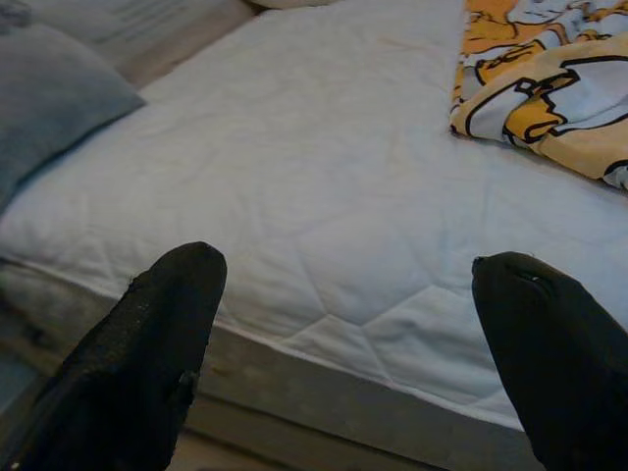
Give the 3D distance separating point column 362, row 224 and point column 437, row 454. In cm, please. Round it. It comes to 28 centimeters.
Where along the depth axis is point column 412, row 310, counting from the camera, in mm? That's 374 millimeters.
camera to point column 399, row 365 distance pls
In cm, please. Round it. That's 38 centimeters.
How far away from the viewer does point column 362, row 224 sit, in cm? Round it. The camera is 43 centimeters from point column 362, row 224.
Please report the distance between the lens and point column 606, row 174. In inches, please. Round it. The depth is 14 inches.
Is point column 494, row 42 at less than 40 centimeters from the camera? no
